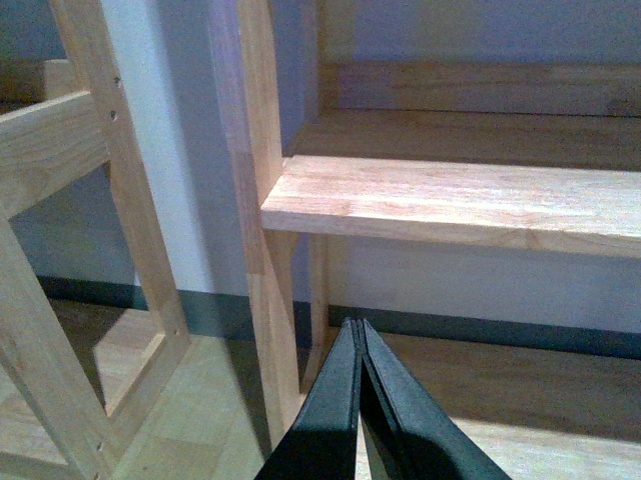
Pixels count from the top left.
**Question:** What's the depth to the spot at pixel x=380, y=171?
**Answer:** 350 mm

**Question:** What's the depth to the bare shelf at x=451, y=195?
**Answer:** 307 mm

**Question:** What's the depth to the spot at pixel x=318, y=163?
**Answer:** 365 mm

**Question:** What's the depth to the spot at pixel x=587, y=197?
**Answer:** 300 mm

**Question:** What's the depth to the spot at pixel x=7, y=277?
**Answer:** 395 mm

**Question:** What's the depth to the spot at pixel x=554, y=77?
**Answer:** 466 mm

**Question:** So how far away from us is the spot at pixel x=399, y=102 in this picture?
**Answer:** 512 mm

